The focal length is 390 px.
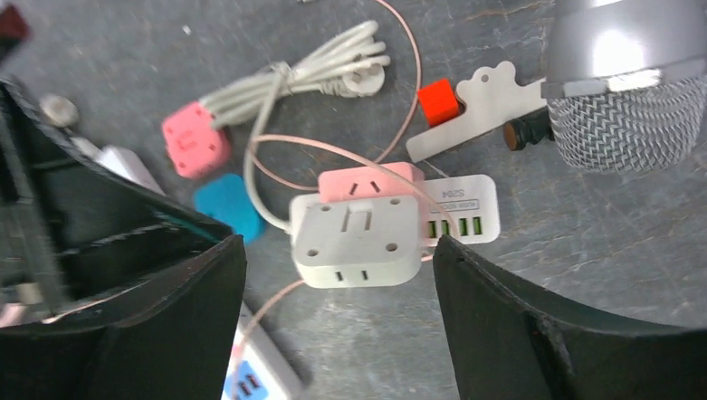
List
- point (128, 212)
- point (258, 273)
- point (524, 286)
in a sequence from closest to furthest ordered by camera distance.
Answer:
point (524, 286) < point (128, 212) < point (258, 273)

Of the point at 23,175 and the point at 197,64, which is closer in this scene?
the point at 23,175

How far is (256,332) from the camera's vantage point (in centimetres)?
33.2

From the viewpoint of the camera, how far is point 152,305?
0.08 meters

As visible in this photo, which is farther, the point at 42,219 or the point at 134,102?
the point at 134,102

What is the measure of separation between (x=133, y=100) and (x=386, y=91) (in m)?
0.28

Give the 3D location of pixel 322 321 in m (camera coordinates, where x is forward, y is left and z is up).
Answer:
(0.333, 0.026, -0.104)

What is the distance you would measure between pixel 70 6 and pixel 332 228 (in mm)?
492

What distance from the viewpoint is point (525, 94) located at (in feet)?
0.98

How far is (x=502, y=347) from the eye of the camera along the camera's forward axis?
8.7cm

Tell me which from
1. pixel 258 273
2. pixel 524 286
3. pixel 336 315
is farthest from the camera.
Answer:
pixel 258 273

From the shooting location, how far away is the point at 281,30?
37.7cm

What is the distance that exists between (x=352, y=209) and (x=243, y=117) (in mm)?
174

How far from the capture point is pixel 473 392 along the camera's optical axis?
0.11 meters

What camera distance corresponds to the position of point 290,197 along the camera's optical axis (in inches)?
13.94

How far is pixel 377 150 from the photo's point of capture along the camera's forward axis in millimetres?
336

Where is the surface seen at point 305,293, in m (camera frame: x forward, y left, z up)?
(0.340, 0.042, -0.082)

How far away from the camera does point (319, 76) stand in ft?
1.05

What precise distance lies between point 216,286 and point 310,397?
0.843 feet

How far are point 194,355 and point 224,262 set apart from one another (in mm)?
31

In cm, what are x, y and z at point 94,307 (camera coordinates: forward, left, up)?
(8.2, 5.5, -2.3)

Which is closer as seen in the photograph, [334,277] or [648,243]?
[334,277]

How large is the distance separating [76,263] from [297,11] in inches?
11.91
